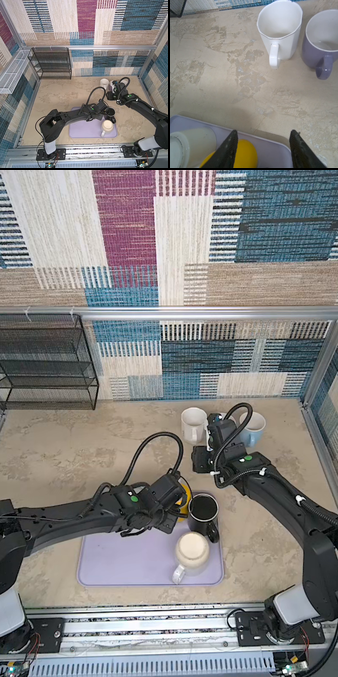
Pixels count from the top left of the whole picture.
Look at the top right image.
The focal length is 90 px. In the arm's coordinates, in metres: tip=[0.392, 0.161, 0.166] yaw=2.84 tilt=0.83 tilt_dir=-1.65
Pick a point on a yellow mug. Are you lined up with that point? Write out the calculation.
Yellow mug: at (246, 152)
Spot straight below the gripper: (277, 125)
Error right in the picture ≈ -0.059 m
Error up in the picture ≈ -0.045 m
Picture right, in the arm's axes = (cos(yaw), sin(yaw)) = (cos(2.84), sin(2.84)) = (-0.955, 0.297)
Picture up, in the arm's axes = (-sin(yaw), cos(yaw)) = (-0.297, -0.955)
Move = error right · picture right + error up · picture up = -0.059 · (-0.955, 0.297) + (-0.045) · (-0.297, -0.955) = (0.070, 0.025) m
Target = tip + move = (0.392, 0.161) + (0.070, 0.025) = (0.462, 0.186) m
Distance to move = √(0.070² + 0.025²) = 0.074 m
Lined up (within 0.02 m)? 0.074 ≥ 0.02, so no
